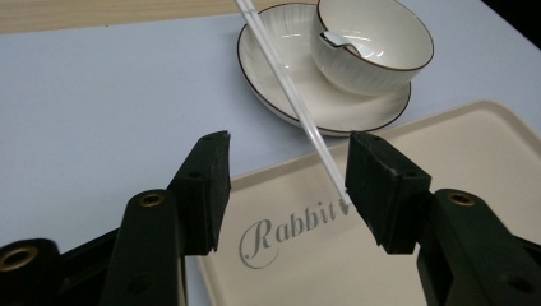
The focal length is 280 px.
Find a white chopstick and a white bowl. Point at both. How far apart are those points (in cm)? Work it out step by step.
White chopstick: at (320, 148), depth ≈ 21.5 cm
White bowl: at (377, 23), depth ≈ 28.9 cm
Offset across the image ≈ 15.1 cm
Depth offset = 28.9 − 21.5 = 7.4 cm
Distance = √(offset across the image² + depth offset²) = √(15.1² + 7.4²) = 16.8 cm
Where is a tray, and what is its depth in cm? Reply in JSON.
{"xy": [299, 256], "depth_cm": 20.4}
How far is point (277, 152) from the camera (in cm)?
25.1
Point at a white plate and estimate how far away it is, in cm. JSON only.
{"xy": [345, 111], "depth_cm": 28.0}
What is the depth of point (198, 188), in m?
0.076
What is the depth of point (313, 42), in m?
0.259
